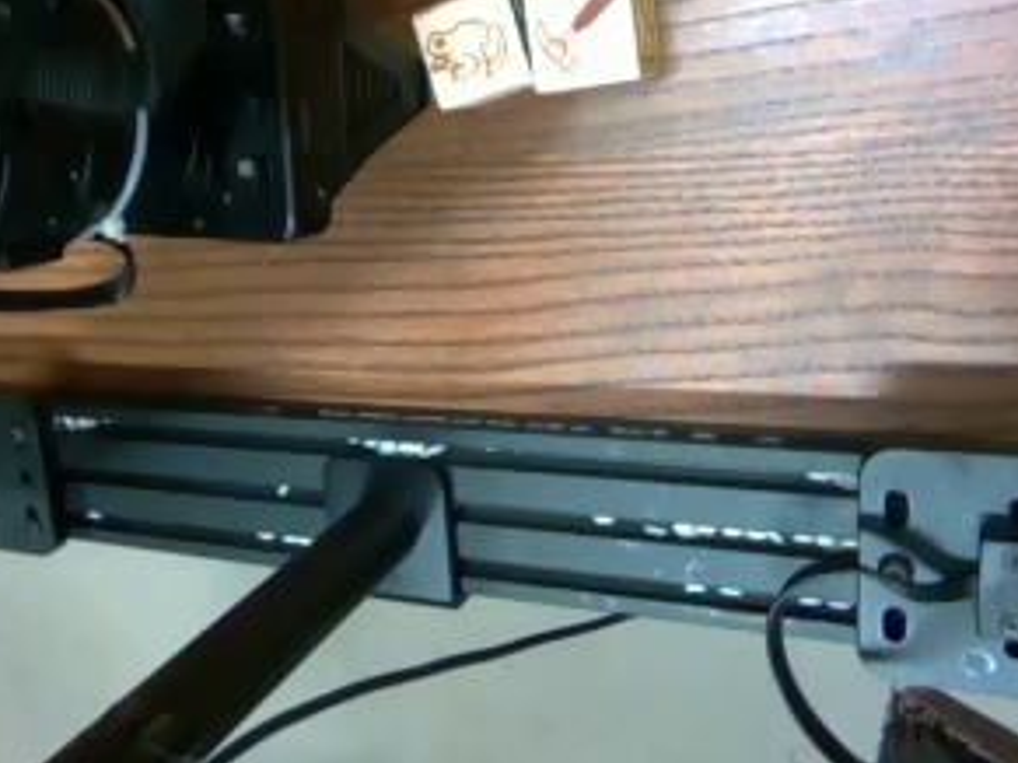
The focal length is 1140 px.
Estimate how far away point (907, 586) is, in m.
0.313
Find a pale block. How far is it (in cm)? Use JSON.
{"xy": [470, 36], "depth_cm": 32.9}
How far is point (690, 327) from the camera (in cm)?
35.0
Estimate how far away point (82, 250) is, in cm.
45.3
